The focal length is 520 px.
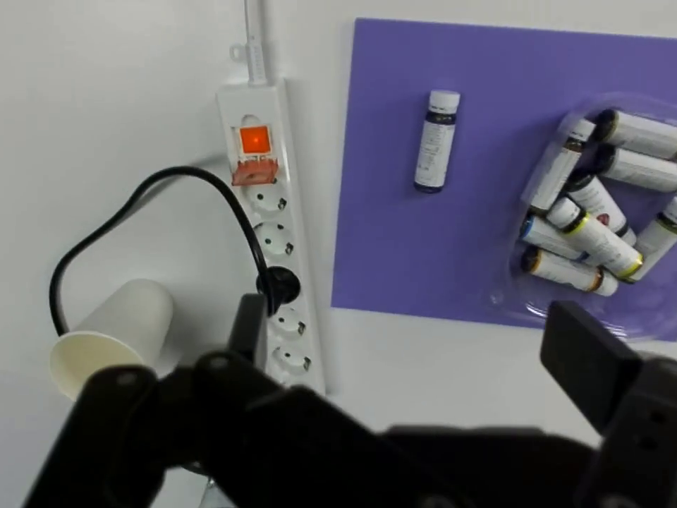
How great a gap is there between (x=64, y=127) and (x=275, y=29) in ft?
0.673

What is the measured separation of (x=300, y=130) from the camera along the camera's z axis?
0.433 m

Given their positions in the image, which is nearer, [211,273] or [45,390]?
[211,273]

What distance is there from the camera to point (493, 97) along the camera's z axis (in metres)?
0.413

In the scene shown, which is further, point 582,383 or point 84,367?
point 84,367

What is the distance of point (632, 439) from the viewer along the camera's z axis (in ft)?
0.292

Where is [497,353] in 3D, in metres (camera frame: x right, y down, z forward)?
(0.160, 0.101, 0.530)

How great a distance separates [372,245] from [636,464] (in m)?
0.401

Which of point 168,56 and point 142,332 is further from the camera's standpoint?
point 142,332

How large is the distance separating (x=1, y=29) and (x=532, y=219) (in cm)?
45.9

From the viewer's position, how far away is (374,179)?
0.450m

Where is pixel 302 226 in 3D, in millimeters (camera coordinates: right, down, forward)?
(-32, -25, 457)

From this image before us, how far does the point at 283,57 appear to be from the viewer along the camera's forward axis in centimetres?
40.7

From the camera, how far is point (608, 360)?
0.428 feet

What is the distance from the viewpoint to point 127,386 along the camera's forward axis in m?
0.102

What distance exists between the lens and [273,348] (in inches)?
19.83

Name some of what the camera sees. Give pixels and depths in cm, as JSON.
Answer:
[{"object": "black plug", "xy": [279, 286], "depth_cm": 45.1}, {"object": "lone vial", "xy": [436, 144], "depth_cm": 40.9}, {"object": "purple mat", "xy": [393, 246], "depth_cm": 47.9}, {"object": "white paper cup", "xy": [135, 317], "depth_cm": 45.5}, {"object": "white power strip", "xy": [292, 211], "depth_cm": 43.1}, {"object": "button", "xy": [254, 140], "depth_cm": 40.0}]

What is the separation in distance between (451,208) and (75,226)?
0.353m
